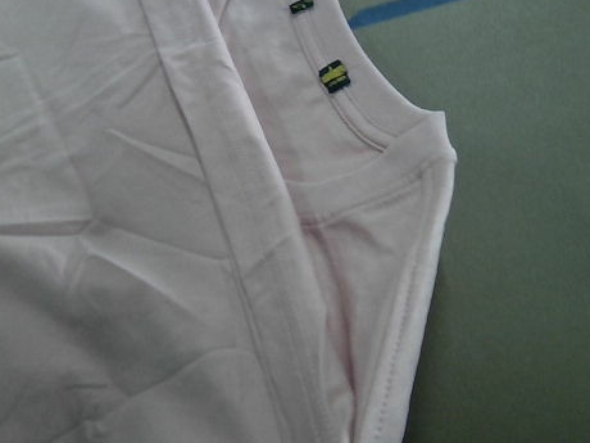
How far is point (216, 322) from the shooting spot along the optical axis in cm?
24.8

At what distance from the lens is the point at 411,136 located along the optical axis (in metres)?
0.261

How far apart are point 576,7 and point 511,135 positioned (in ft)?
0.234

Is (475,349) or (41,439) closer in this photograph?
(475,349)

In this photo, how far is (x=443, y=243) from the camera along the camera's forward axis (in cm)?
24.7

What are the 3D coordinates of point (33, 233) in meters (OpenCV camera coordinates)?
(-0.126, 0.006, 0.288)

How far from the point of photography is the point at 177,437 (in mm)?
237

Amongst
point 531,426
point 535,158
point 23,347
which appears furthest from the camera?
point 23,347

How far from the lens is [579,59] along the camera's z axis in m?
0.259

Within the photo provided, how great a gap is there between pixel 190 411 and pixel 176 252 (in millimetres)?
69

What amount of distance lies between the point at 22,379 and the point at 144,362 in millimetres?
60

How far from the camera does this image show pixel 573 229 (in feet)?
0.780

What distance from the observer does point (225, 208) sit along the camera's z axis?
0.267m

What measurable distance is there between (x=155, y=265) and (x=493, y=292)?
0.145 meters

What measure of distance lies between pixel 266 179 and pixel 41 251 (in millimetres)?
114

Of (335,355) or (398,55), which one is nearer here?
(335,355)

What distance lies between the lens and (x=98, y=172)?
0.295m

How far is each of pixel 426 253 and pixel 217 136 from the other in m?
0.113

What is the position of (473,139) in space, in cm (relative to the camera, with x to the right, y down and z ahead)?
(7.8, -3.6, 25.7)

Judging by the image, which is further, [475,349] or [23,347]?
[23,347]

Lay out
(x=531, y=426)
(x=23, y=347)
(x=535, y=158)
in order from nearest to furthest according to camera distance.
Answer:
(x=531, y=426) → (x=535, y=158) → (x=23, y=347)

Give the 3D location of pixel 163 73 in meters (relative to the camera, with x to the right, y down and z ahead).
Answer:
(-0.068, -0.076, 0.304)

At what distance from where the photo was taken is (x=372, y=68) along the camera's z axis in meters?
0.276
